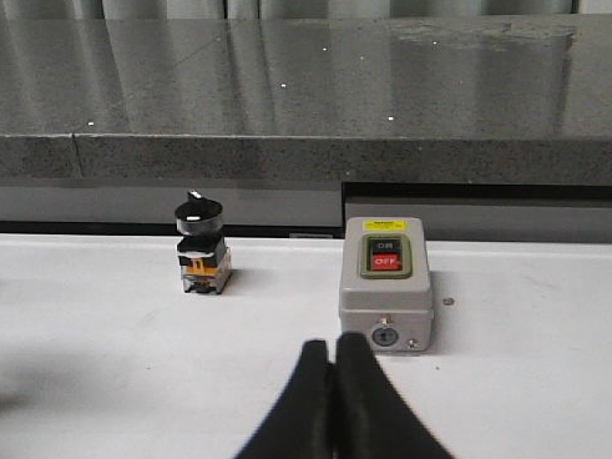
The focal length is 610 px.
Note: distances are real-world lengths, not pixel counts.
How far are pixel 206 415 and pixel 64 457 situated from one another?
7.6 centimetres

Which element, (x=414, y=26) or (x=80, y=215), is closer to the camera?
(x=80, y=215)

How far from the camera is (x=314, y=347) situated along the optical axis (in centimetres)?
10.8

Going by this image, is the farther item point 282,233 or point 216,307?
point 282,233

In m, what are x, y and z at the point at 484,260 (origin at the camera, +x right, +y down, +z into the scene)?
(0.145, 0.025, 0.494)

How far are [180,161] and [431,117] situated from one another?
8.58 inches

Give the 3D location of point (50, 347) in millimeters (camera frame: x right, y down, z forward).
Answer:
(-170, 79, 422)

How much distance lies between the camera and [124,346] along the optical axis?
41.9cm

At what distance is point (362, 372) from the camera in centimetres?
9.6

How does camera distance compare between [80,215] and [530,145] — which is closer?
[530,145]

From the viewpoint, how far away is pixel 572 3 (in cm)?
102.9

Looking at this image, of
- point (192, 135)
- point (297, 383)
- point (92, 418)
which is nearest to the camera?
point (297, 383)

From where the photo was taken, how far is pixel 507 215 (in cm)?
51.2

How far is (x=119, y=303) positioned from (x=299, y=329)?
140mm

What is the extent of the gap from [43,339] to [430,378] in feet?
0.86

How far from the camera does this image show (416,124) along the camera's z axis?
0.51 meters

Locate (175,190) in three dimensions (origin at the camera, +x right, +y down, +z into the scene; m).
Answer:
(-0.113, -0.034, 0.537)

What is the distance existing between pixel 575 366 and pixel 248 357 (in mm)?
205

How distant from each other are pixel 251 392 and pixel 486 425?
0.450 ft

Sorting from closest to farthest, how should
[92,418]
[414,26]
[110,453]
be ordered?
[110,453]
[92,418]
[414,26]

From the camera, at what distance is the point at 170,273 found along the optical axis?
1.634 ft

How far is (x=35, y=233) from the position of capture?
0.57 m

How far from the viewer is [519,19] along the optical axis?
974mm
